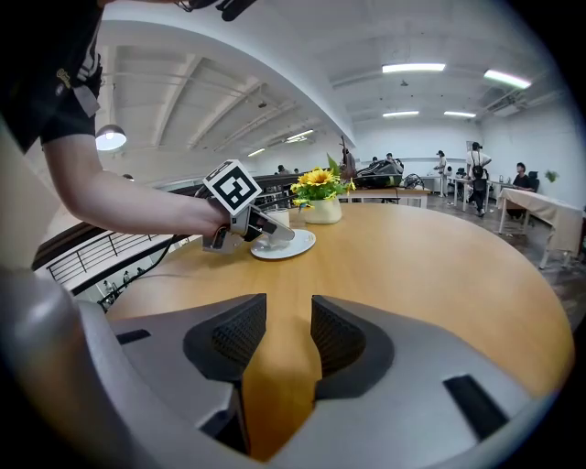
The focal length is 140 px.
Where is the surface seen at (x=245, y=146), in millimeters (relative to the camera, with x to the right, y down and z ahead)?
(-2013, -3740, 5395)

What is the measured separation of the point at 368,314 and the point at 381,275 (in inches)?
5.38

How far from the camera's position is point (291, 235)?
0.291 metres

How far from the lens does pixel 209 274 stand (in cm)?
24.2

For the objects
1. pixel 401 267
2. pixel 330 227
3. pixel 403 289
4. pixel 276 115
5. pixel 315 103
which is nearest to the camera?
pixel 403 289

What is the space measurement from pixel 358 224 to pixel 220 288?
0.372 m

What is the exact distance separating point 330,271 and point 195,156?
7125 mm

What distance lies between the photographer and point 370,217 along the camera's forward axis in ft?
1.396

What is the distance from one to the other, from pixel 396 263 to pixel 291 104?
487.5cm

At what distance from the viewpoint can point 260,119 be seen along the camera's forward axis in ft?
12.661

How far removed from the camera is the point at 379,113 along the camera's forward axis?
11.832ft

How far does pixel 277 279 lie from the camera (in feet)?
0.674

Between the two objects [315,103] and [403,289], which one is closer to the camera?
[403,289]

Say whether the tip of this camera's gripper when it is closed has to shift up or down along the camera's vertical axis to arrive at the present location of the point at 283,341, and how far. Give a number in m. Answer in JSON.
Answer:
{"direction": "down", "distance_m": 0.051}

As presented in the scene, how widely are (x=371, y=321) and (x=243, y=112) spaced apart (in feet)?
16.952

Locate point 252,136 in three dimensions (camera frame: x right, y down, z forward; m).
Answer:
(-1.580, -3.820, 4.835)

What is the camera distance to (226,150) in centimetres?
543.3

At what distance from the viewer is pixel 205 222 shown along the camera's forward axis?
22.5cm

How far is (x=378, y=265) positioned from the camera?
0.635ft

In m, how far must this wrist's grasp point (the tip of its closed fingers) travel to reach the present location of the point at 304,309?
0.057

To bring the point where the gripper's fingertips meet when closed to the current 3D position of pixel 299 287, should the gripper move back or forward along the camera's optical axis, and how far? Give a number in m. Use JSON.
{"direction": "forward", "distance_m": 0.076}

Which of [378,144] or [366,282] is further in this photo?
[378,144]

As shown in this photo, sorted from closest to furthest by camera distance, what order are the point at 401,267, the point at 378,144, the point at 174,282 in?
the point at 401,267
the point at 174,282
the point at 378,144

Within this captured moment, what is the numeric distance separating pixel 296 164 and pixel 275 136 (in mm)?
1427

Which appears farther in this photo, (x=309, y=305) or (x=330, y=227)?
(x=330, y=227)

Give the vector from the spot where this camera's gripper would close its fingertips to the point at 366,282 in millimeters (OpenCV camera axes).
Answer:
(107, 16, 59)

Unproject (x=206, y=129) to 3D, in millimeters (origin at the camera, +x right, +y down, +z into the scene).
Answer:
(-2956, -3525, 3732)
